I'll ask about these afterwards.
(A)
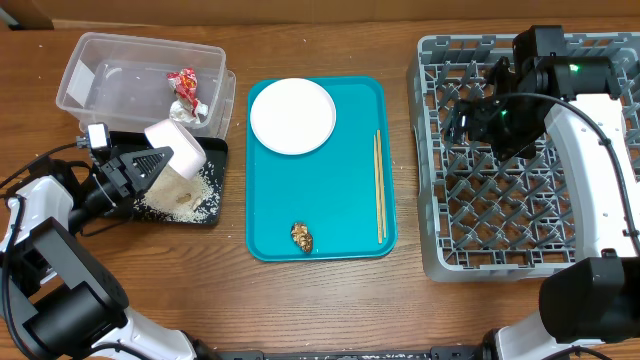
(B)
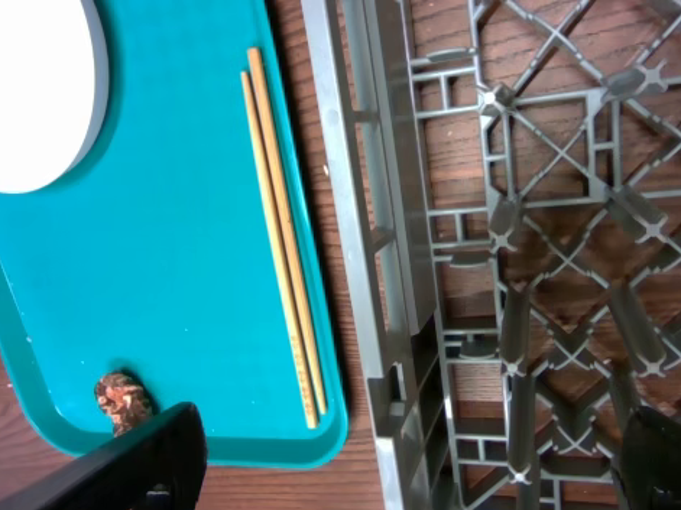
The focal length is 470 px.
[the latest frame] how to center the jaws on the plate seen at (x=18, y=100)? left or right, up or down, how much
Left by 27.2 cm; up by 3.7 cm
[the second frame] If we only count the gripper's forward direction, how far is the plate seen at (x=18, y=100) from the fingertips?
26.3 cm
